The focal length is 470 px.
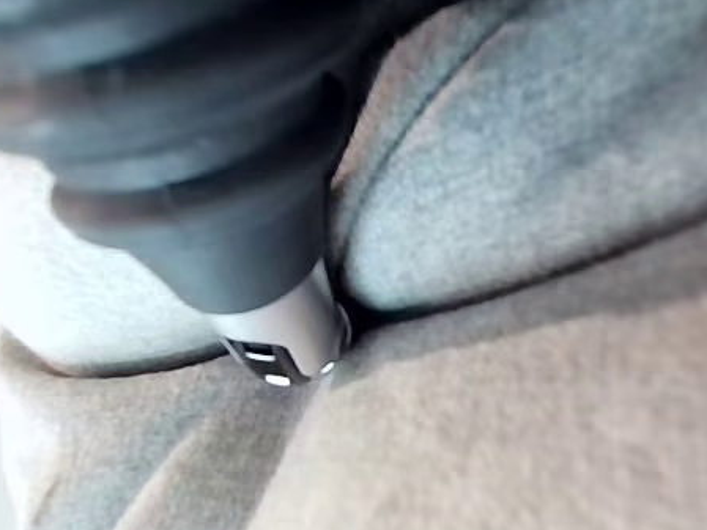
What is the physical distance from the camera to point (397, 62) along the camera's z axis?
2.90 inches

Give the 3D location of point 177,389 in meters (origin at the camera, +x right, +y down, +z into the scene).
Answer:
(-0.039, 0.027, 0.103)

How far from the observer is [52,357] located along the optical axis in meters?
0.11

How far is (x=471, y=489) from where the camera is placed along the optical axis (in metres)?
0.07

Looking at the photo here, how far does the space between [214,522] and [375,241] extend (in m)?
0.07

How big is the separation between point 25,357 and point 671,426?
135 millimetres

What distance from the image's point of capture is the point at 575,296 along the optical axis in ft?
0.26

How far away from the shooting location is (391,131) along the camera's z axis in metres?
0.07

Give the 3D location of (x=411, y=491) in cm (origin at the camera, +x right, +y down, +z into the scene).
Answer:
(0.9, 3.7, 7.7)

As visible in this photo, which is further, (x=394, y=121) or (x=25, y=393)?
(x=25, y=393)

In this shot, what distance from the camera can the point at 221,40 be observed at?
54mm

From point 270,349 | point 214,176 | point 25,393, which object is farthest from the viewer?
point 25,393

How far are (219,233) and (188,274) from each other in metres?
0.01

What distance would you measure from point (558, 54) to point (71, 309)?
106mm

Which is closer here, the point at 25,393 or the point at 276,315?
the point at 276,315

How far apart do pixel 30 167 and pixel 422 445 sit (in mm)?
92

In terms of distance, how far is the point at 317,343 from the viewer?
0.09 meters

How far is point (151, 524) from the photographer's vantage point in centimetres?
9.4

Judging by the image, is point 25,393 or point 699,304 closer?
point 699,304

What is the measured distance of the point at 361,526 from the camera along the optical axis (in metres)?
0.08

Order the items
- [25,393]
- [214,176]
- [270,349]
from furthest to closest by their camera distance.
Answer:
[25,393] > [270,349] > [214,176]

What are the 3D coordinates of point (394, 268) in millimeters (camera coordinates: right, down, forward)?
(7, 1, 80)

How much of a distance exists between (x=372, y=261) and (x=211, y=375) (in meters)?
0.05
